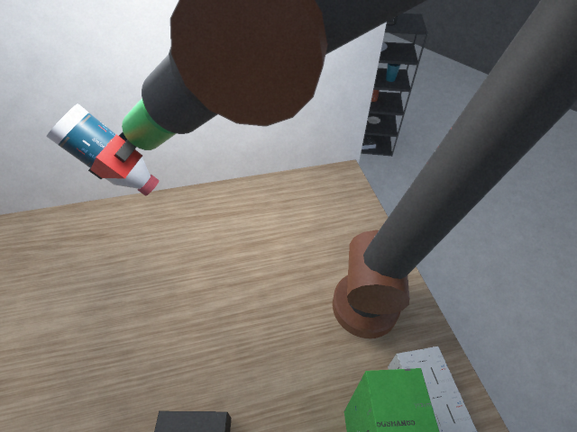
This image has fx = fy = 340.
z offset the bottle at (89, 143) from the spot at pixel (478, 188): 6.3 centimetres
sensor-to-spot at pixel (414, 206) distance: 41.9 centimetres
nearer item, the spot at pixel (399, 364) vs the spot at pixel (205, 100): the spot at pixel (205, 100)
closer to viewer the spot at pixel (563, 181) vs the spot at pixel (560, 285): the spot at pixel (560, 285)
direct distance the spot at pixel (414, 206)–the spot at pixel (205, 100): 28.8 centimetres
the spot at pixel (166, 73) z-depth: 28.2 centimetres
